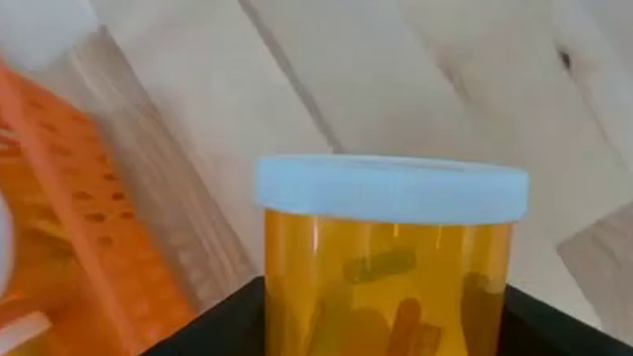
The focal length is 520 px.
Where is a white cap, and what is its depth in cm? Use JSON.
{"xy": [381, 189], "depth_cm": 7.1}
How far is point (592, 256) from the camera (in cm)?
16.6
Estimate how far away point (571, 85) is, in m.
0.162
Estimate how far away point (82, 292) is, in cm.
18.7
